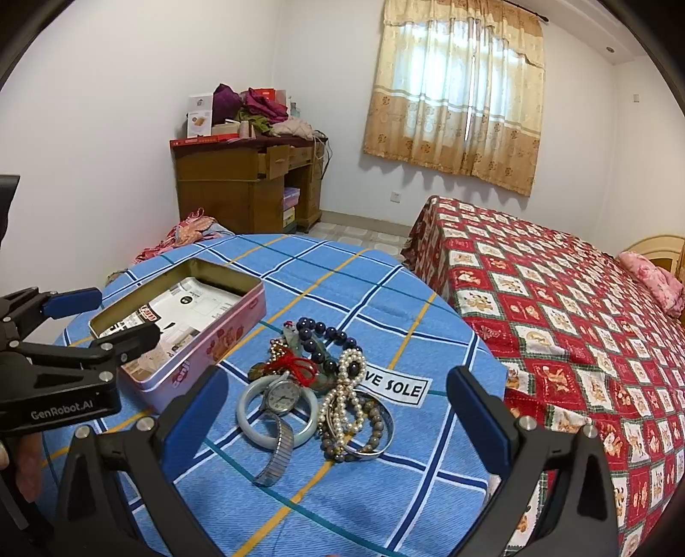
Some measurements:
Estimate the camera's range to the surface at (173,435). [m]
Approximately 0.060 meters.
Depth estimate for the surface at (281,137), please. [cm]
Approximately 126.8 centimeters.
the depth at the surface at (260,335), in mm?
About 303 millimeters.
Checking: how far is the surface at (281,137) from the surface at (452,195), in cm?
My estimate is 149.0 centimeters.
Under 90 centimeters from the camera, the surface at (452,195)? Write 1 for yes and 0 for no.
0
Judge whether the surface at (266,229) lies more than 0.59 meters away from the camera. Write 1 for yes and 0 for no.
1
